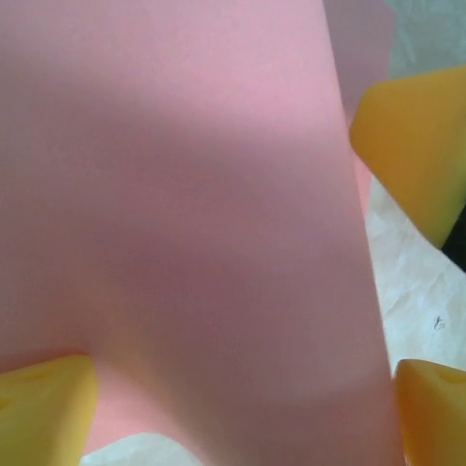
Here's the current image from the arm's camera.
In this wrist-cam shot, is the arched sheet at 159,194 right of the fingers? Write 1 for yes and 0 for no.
0
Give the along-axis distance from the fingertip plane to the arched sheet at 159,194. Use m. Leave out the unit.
0.020
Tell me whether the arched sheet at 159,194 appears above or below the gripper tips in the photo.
above
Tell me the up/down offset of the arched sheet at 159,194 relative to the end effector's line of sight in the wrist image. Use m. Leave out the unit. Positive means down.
-0.040
